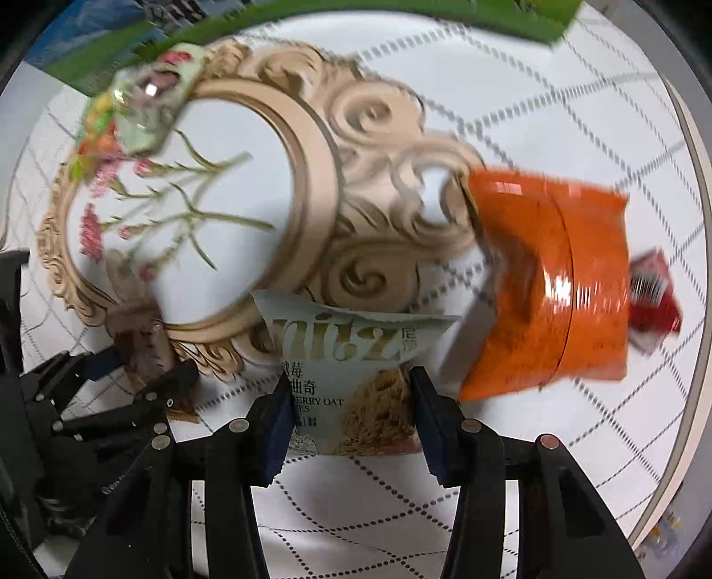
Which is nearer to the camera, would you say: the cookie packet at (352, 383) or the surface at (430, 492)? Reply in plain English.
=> The cookie packet at (352, 383) is closest.
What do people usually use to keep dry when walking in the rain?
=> People usually use an umbrella or a raincoat.
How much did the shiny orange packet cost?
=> I can't tell its price from the photo.
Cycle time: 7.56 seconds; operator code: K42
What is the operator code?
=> The operator code is K42.
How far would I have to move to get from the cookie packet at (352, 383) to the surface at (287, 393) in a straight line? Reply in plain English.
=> Best guess: 2.5 centimetres.
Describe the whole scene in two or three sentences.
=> A black gripper reaches over a table covered with a white patterned cloth that has ornate golden scrolls and pink flowers on it. Between its fingers is a pale packet with a picture of food on the front. Other wrapped items lie around it, including a shiny orange packet and a small red one.
